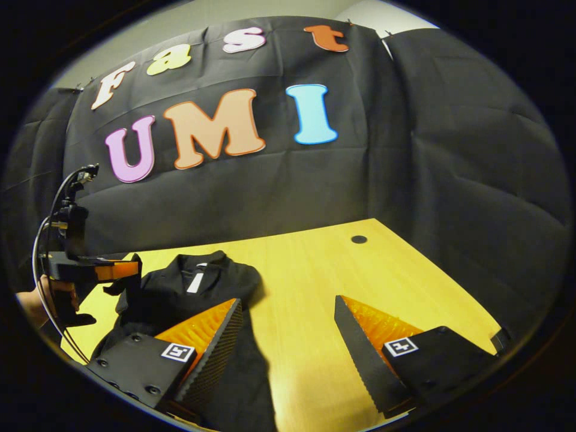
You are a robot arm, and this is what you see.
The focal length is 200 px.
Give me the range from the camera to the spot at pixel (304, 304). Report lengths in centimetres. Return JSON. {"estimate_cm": 34.6}
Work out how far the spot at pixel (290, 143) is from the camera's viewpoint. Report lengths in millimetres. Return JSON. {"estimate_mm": 656}
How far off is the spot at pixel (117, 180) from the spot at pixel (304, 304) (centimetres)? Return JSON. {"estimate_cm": 85.3}
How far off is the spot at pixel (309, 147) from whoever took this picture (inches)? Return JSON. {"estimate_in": 26.2}
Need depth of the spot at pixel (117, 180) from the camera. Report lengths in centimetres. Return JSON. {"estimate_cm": 57.5}
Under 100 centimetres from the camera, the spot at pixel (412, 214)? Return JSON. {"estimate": true}
